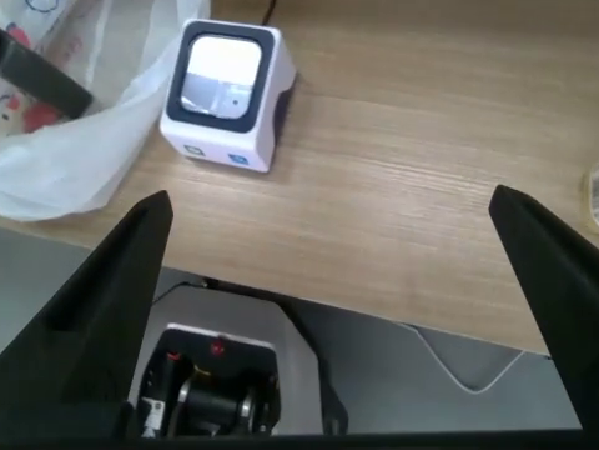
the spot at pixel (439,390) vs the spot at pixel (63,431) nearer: the spot at pixel (63,431)
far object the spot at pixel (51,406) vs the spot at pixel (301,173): the spot at pixel (301,173)
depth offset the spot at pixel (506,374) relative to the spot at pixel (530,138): 64.2 cm
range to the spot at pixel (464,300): 34.4 cm
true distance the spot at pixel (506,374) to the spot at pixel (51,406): 113.6 cm
